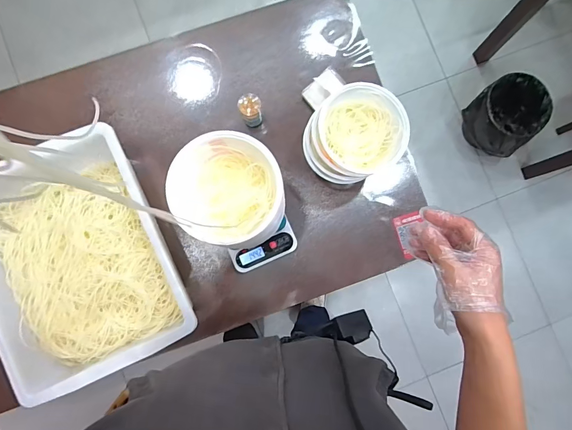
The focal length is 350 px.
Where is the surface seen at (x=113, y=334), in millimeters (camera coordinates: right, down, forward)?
(-338, 234, 687)

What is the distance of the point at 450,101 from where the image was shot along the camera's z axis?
4.986ft

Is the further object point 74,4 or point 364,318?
point 74,4

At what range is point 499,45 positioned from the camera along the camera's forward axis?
1.400 metres

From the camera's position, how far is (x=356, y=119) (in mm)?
671

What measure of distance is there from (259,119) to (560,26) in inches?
68.98

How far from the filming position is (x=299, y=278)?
0.783 meters

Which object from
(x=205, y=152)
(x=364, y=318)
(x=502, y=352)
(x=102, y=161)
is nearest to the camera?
(x=502, y=352)

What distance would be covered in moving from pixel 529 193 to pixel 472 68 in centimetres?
61.4

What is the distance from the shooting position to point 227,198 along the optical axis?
0.563 metres

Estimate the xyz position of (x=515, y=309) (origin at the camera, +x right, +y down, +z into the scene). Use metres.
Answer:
(1.002, 0.409, 1.446)

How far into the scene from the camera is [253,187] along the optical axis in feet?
1.860

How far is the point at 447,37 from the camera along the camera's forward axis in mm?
1596

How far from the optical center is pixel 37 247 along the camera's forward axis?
2.339 feet

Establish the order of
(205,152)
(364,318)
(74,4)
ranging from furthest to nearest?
(74,4) > (364,318) > (205,152)

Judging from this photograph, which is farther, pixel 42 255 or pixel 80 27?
pixel 80 27

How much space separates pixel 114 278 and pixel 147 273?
62 millimetres

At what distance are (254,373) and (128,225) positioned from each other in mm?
426

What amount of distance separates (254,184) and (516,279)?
1.418m

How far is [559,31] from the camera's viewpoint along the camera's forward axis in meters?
1.628

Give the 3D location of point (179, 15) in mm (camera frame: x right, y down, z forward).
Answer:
(-470, -884, 1606)

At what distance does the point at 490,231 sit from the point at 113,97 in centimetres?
144.4

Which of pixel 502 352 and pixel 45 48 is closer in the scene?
pixel 502 352
